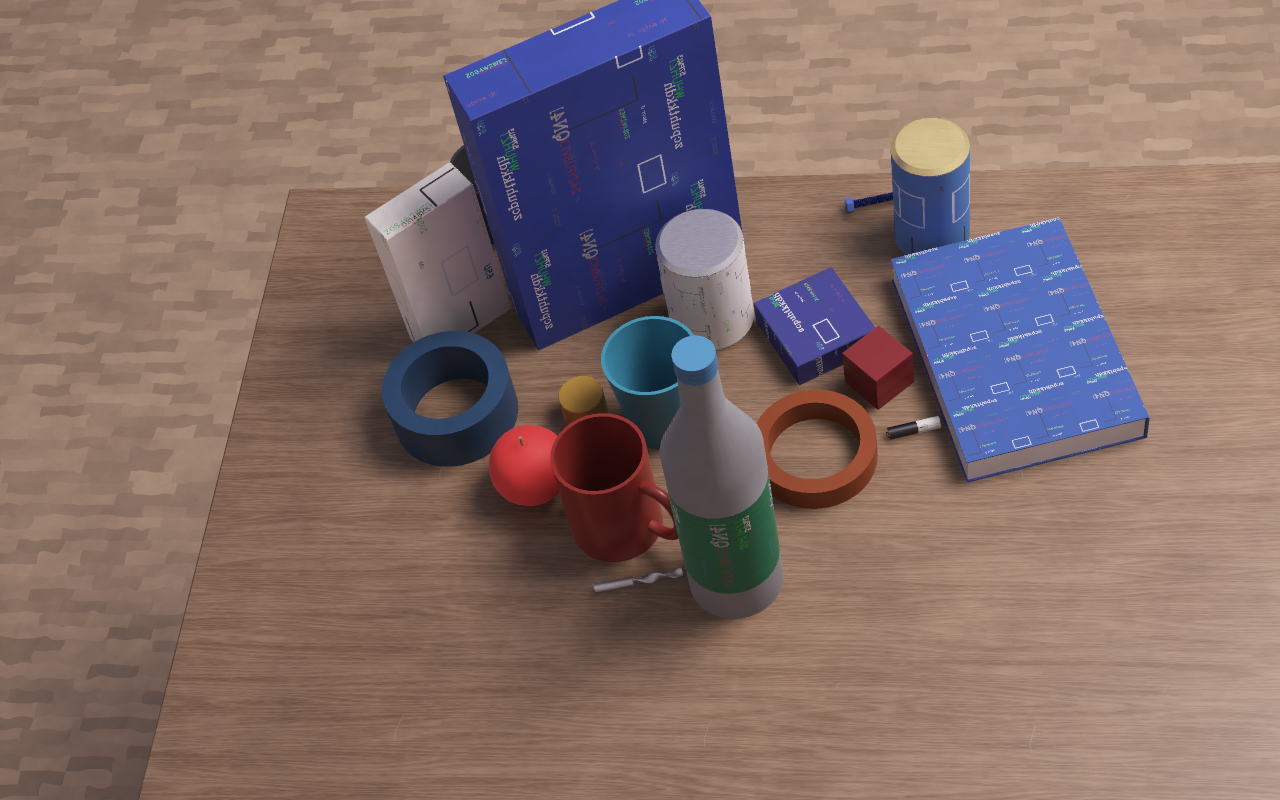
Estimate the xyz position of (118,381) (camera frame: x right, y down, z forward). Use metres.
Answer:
(-0.738, -0.026, 2.765)

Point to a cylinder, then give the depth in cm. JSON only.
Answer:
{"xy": [581, 398], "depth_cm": 165.6}

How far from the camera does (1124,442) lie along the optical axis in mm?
1589

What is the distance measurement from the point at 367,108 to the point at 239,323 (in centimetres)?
43.2

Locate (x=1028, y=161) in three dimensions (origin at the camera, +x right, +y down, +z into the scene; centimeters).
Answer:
(55.1, -33.8, 277.1)

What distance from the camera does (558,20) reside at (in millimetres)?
3071

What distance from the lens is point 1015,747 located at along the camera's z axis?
1.450 meters

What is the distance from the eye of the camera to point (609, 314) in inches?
68.25

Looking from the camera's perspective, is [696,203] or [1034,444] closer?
[1034,444]

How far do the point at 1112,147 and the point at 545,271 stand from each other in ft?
4.468

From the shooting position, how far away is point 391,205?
1.622m

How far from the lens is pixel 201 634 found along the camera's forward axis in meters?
1.605

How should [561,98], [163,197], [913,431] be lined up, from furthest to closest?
[163,197] > [913,431] > [561,98]

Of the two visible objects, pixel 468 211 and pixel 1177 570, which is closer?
pixel 1177 570

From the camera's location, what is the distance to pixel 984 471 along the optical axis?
5.199 feet

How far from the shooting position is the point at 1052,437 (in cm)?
156.8

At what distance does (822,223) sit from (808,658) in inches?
17.38

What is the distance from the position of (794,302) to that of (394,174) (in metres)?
1.362

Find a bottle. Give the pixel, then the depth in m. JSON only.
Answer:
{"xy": [719, 491], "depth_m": 1.395}
